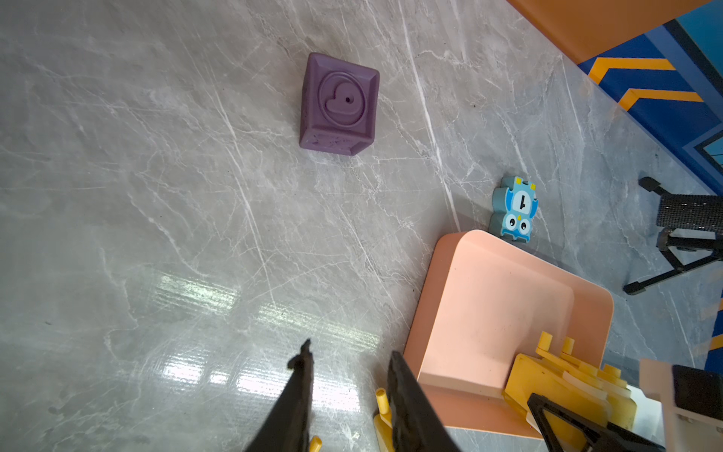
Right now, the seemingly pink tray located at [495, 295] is 0.287m from the gripper tips.
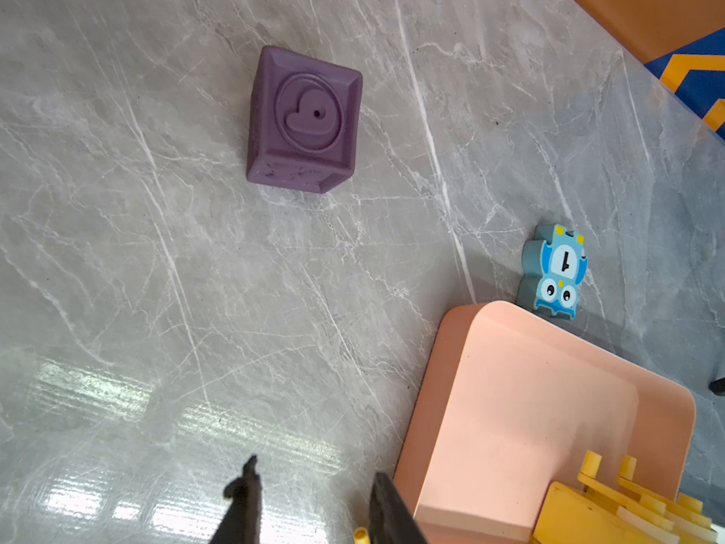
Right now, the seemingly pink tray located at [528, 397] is 0.291m from the gripper tips.
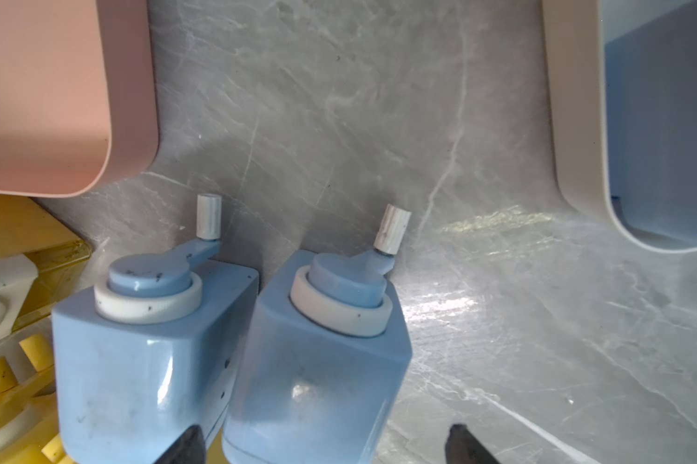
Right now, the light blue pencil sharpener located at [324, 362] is 0.023m from the gripper tips.
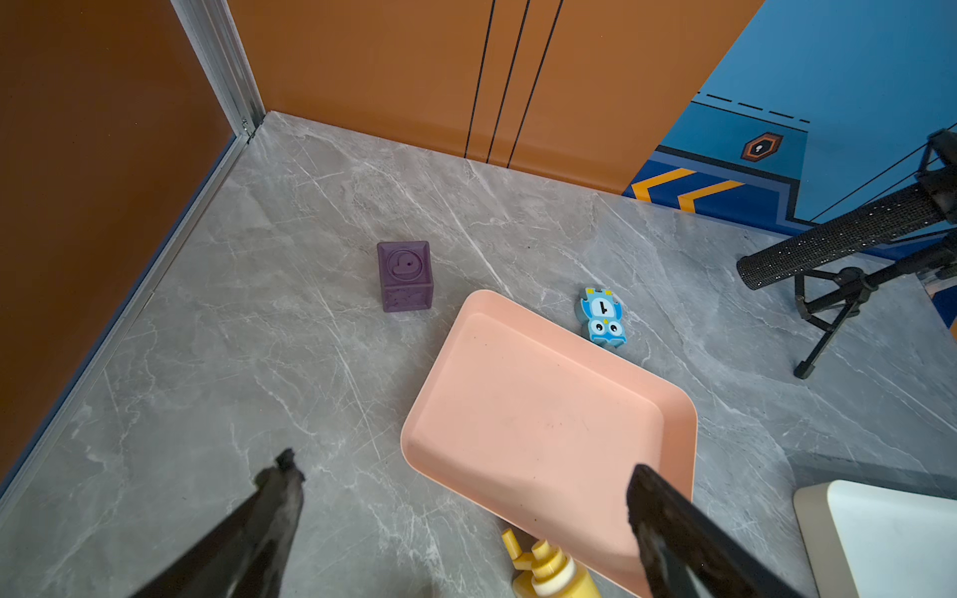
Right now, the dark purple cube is 0.284m from the gripper tips.
